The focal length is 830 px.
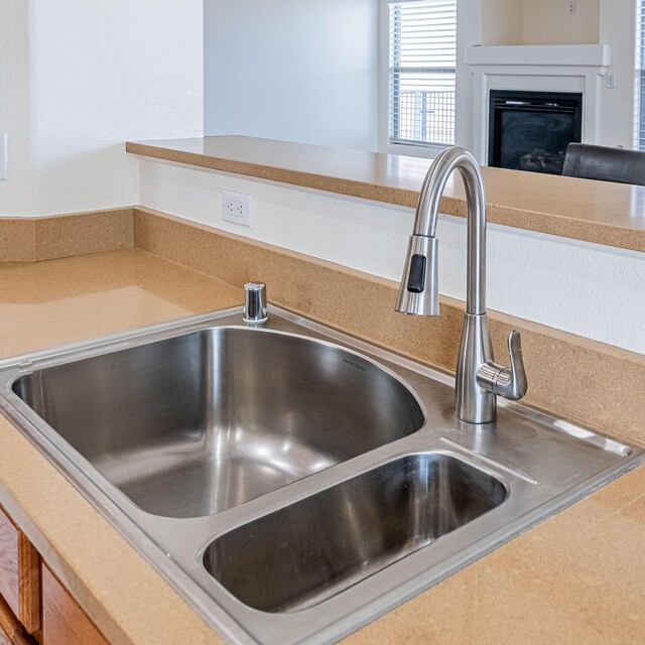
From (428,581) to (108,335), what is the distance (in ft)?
2.50

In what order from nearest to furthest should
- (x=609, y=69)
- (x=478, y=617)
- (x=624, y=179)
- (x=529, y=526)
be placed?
(x=478, y=617) < (x=529, y=526) < (x=624, y=179) < (x=609, y=69)

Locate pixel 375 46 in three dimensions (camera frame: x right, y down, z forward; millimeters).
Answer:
(440, -2293, 6887)

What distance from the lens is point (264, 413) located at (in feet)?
4.34

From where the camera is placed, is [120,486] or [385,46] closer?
[120,486]

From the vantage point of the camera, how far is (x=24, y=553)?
2.67ft

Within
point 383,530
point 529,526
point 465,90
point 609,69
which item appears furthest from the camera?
point 465,90

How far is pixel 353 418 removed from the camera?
121 cm

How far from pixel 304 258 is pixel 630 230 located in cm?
62

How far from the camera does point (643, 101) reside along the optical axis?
16.6ft

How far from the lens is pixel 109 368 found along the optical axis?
1230mm

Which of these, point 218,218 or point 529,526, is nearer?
point 529,526

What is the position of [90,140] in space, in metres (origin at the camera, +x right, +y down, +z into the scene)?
(-0.50, -0.39, 1.77)

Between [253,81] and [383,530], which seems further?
[253,81]

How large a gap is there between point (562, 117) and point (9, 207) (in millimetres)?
4520

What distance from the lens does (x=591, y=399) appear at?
94 centimetres

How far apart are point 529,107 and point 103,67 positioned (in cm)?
446

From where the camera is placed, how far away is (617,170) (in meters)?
2.13

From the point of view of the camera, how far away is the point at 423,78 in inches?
263

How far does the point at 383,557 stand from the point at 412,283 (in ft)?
1.09

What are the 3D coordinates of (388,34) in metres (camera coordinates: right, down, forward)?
(0.54, -2.37, 6.83)

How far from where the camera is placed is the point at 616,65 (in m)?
5.14

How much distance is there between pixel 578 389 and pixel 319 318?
51 centimetres
